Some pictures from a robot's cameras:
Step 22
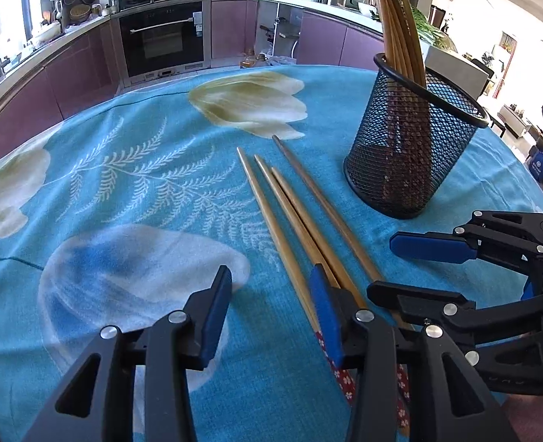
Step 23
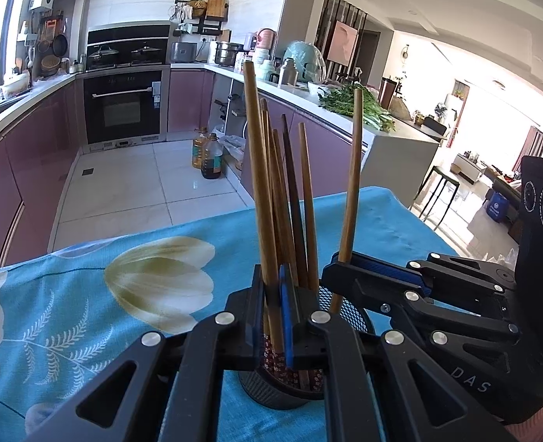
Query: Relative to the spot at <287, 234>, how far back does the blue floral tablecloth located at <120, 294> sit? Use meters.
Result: 0.073
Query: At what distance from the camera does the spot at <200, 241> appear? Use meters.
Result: 0.284
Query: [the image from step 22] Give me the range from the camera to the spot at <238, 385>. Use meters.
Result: 0.095
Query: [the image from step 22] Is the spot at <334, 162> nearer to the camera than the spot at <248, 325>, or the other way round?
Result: spot at <248, 325>
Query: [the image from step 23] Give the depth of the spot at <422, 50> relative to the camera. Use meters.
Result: 3.241
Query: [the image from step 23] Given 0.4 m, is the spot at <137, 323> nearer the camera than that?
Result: Yes.
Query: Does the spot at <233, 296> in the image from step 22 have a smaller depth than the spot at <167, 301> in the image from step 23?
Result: Yes.
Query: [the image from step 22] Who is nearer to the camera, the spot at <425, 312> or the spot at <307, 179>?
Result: spot at <425, 312>
